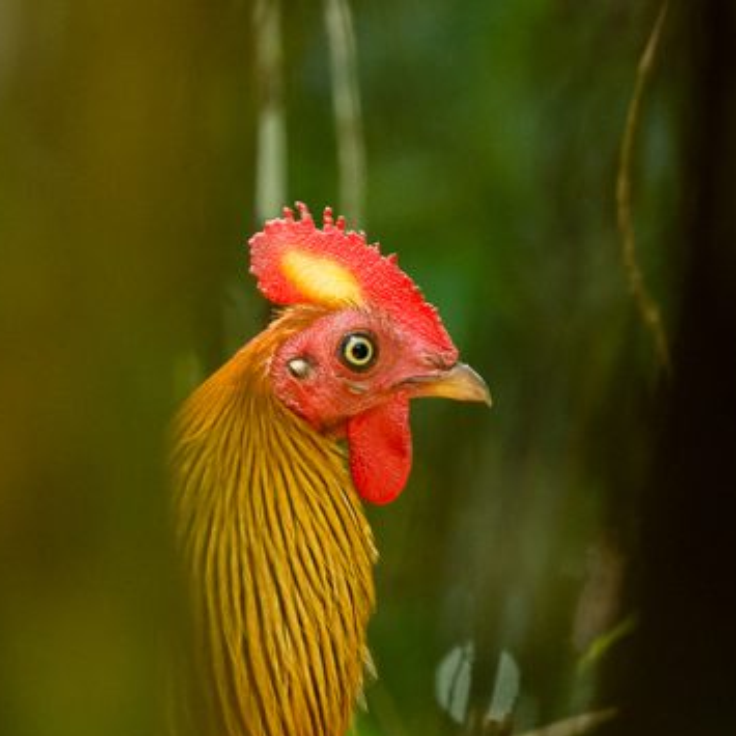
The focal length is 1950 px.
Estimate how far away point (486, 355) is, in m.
0.59
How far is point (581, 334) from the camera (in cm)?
57.5
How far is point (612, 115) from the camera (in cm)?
54.9
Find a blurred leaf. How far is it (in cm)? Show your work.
Position in the image: (455, 681)
Edges: (453, 718), (459, 645)
Apparent size = √((459 - 453)² + (718 - 645)²) = 73 px
True size ≈ 2.3 cm
Distance from the camera = focal length × true size / apparent size = 1950 × 2.3 / 73 = 61.4 cm
